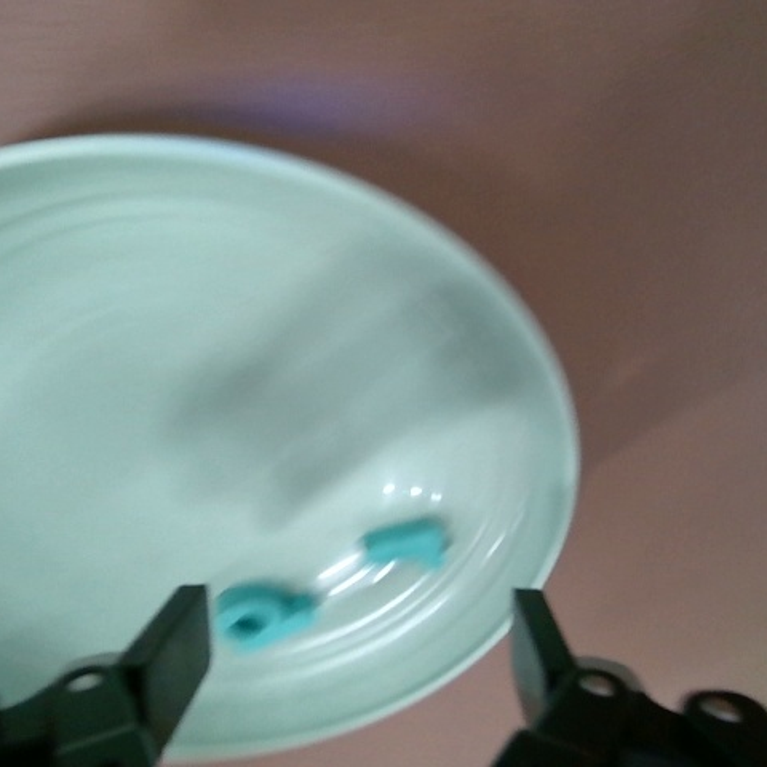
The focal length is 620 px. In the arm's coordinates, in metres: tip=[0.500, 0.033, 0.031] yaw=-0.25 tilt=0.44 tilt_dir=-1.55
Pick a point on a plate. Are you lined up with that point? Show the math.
Plate: pixel (190, 360)
Where the gripper would land: (357, 525)
Gap right in the image ≈ -0.039 m
Gap up in the image ≈ 0.062 m
Image right, in the arm's axes = (cos(yaw), sin(yaw)) = (cos(-0.25), sin(-0.25)) = (0.969, -0.247)
Image up, in the arm's axes = (-sin(yaw), cos(yaw)) = (0.247, 0.969)
Move = gap right × image right + gap up × image up = -0.039 × (0.969, -0.247) + 0.062 × (0.247, 0.969) = (-0.022, 0.070) m
Goal = tip + move = (0.500, 0.033) + (-0.022, 0.070) = (0.478, 0.103) m
Length of the move = √((-0.022)² + 0.070²) = 0.073 m
Lined up (within 0.02 m)? 0.073 ≥ 0.02, so no
